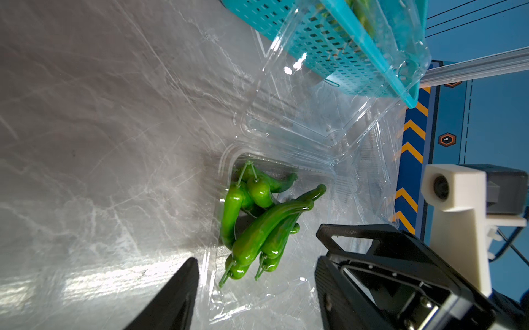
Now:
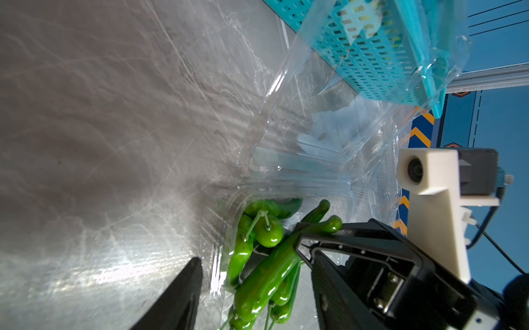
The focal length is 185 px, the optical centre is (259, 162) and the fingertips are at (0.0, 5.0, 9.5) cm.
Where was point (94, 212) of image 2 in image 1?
[101, 195]
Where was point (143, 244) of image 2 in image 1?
[142, 222]
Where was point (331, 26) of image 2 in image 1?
[307, 30]
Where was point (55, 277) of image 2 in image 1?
[73, 245]
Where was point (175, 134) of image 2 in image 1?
[165, 132]
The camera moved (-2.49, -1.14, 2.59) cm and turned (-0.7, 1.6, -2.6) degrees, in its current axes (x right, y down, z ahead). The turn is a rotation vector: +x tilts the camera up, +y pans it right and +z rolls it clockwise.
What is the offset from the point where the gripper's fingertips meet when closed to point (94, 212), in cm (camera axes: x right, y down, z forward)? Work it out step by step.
Match in image 1: (101, 195)
Lens distortion: small
Without the rotation = (101, 195) rotated by (0.7, -1.6, 2.6) degrees = (91, 186)
Disparity in y = 186 - 212 = -26 px
Pixels from centre = 186 - 162 = 24 px
Depth = (focal length * move down - pixels from centre * move ahead) / disparity = (185 * (-1.14) - 24 * 2.59) / (-26) = (-210.9 - 62.16) / (-26) = -273.06 / (-26) = 10.5 cm
Right of the camera = (x - centre x) * depth / focal length = (94 - 259) * 10.5 / 185 = -9.4 cm
Down from the camera = (y - centre y) * depth / focal length = (212 - 162) * 10.5 / 185 = 2.8 cm
Offset = (right, down, depth) - fingertips = (-9.4, 2.8, 10.5) - (0.0, 5.0, 9.5) = (-9.4, -2.2, 1.0) cm
Would the fingertips close on that exact spot? no
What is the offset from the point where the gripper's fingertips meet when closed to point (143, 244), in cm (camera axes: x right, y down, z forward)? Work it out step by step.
Match in image 1: (142, 222)
Lens distortion: small
Without the rotation = (142, 222) rotated by (0.7, -1.6, 2.6) degrees = (132, 215)
Disparity in y = 215 - 244 = -29 px
Pixels from centre = 215 - 162 = 53 px
Depth = (focal length * move down - pixels from centre * move ahead) / disparity = (185 * (-1.14) - 53 * 2.59) / (-29) = (-210.9 - 137.27) / (-29) = -348.17 / (-29) = 12.0 cm
Right of the camera ≈ -7.5 cm
Down from the camera ≈ 5.0 cm
Offset = (right, down, depth) - fingertips = (-7.5, 5.0, 12.0) - (0.0, 5.0, 9.5) = (-7.5, 0.0, 2.5) cm
Would the fingertips close on that exact spot? no
